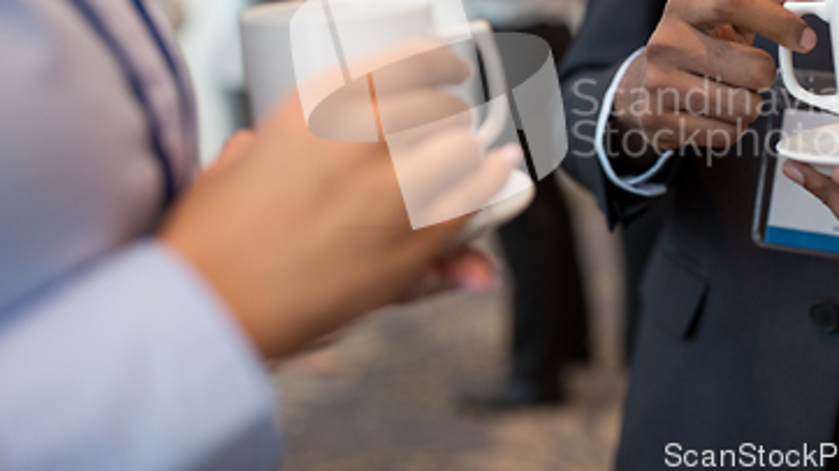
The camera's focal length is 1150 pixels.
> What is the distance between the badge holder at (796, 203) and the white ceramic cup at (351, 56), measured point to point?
12.4 in
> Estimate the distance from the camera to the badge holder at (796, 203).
27.0 in
